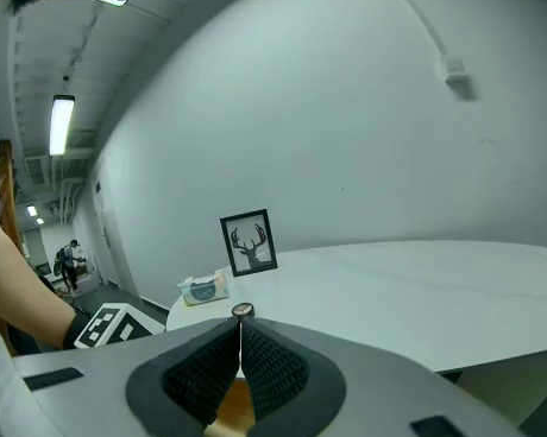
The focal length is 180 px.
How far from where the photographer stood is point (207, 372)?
5.9 centimetres

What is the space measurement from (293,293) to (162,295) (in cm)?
175.7

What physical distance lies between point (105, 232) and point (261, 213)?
3152 millimetres

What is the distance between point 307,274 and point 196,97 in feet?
3.645

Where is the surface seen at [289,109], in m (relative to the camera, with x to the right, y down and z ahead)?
(0.079, -0.462, 0.715)

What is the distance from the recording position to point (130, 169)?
1.404m

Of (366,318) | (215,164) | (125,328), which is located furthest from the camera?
(215,164)

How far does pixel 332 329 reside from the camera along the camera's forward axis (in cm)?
28.0

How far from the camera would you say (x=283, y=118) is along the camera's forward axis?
73.3 cm

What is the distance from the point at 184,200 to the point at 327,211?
889 mm

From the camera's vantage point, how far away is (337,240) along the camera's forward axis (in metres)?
0.732

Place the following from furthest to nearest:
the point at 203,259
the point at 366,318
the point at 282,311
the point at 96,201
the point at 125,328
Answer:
the point at 96,201, the point at 203,259, the point at 282,311, the point at 366,318, the point at 125,328

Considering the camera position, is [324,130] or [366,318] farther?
[324,130]

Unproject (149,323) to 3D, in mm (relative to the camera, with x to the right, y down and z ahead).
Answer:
(-138, 120, 154)

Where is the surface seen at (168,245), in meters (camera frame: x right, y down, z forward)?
(-0.857, 0.214, 1.299)

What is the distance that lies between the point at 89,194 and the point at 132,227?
2156 millimetres

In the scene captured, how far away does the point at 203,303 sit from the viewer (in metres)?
0.421

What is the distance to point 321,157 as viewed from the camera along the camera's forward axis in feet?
2.310

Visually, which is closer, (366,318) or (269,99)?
(366,318)

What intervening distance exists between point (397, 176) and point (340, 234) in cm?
30.6

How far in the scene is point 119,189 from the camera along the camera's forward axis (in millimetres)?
1598

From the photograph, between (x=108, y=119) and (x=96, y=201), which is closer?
(x=108, y=119)

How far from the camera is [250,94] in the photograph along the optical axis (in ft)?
2.525
